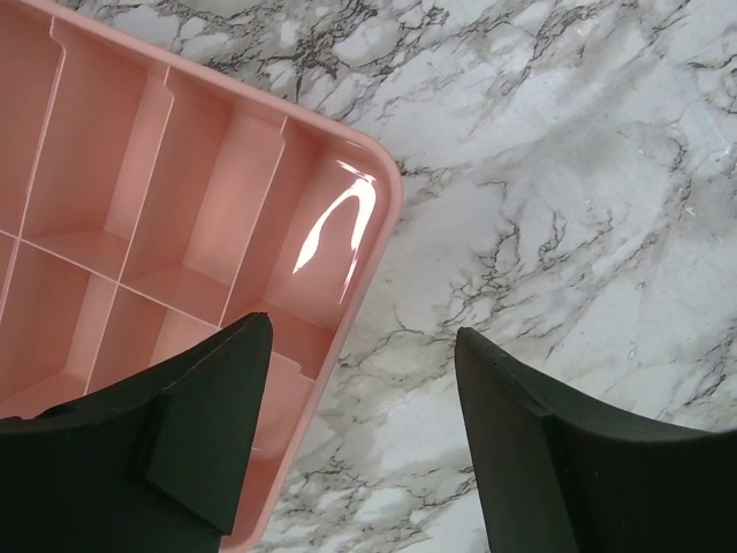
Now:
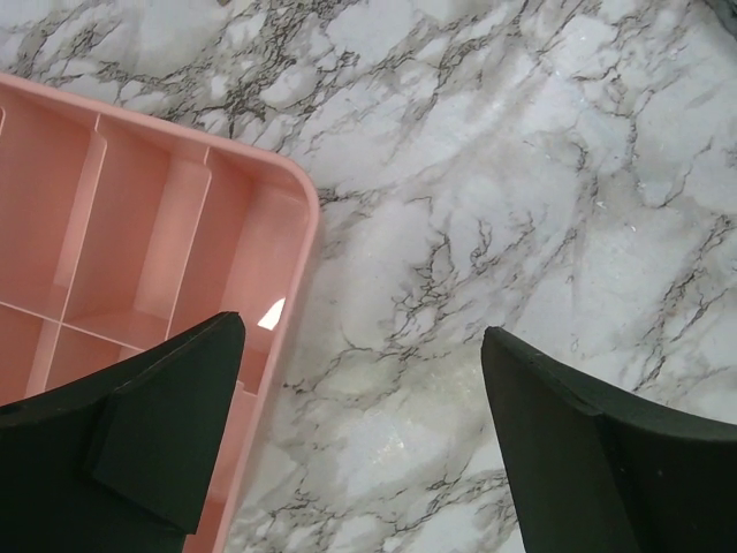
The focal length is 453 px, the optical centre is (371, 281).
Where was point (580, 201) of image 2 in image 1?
[668, 204]
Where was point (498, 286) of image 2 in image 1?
[563, 284]
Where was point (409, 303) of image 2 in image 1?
[467, 291]
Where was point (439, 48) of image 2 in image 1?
[540, 14]
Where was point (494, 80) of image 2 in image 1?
[597, 57]
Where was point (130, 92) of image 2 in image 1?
[191, 31]
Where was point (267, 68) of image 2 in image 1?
[344, 18]
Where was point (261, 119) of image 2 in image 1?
[333, 76]
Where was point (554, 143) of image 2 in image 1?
[651, 137]
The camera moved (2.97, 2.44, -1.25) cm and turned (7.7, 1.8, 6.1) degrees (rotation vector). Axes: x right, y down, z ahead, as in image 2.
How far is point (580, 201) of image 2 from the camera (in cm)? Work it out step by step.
Match in image 1: (668, 204)
Lens distortion: small
Corrected for the turn = (668, 204) rotated by (-7.7, -1.8, -6.1) degrees = (637, 237)
Parallax in x = 637 - 580 = 57 px
Pixels from centre = 637 - 371 = 266 px
Depth = (focal length * move right - pixels from centre * move ahead) / parallax = (453 * 2.97 - 266 * (-1.25)) / 57 = (1345.41 - (-332.5)) / 57 = 1677.91 / 57 = 29.4 cm
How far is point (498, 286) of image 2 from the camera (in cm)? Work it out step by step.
Match in image 1: (563, 284)
Lens distortion: small
Corrected for the turn = (563, 284) rotated by (-7.7, -1.8, -6.1) degrees = (550, 325)
Parallax in x = 550 - 498 = 52 px
Pixels from centre = 550 - 371 = 179 px
Depth = (focal length * move right - pixels from centre * move ahead) / parallax = (453 * 2.97 - 179 * (-1.25)) / 52 = (1345.41 - (-223.75)) / 52 = 1569.16 / 52 = 30.2 cm
